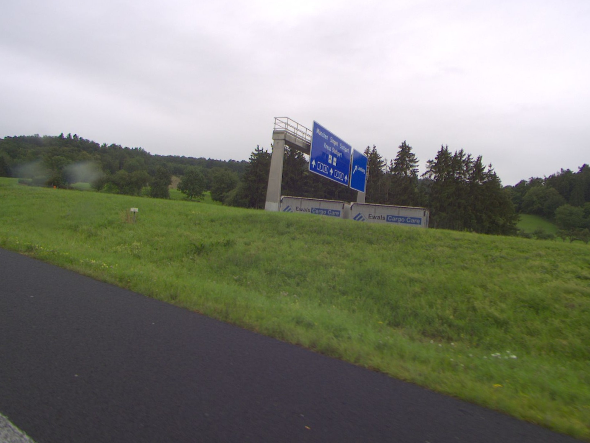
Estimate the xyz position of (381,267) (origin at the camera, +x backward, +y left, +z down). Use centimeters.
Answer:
(-969, -225, 114)

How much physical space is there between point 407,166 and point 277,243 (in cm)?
6927

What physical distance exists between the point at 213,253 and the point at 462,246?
839 centimetres

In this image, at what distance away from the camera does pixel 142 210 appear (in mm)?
19107

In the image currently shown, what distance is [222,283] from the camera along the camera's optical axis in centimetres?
903

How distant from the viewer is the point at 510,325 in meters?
6.90

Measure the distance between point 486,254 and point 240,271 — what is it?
771cm

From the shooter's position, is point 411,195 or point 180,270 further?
point 411,195

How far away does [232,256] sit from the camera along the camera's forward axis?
446 inches

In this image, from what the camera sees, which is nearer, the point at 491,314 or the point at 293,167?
the point at 491,314

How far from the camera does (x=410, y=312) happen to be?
7.76m

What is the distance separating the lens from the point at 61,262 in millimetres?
8787

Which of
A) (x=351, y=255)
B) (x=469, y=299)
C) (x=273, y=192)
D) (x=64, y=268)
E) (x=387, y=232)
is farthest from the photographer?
(x=273, y=192)

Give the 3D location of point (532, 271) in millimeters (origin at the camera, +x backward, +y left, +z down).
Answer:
(-9812, -6352, 1273)

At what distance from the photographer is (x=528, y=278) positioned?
9.01 m

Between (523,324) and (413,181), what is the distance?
7353cm

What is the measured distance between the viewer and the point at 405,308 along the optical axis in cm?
785

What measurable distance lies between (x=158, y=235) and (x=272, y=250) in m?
4.81

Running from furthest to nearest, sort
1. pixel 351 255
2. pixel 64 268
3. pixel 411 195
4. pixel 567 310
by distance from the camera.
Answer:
pixel 411 195, pixel 351 255, pixel 64 268, pixel 567 310

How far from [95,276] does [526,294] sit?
9062 millimetres

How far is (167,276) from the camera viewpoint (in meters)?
8.26

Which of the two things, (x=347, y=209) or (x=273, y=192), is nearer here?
(x=273, y=192)

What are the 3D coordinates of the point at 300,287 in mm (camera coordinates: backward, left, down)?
(-9051, -141, 1516)
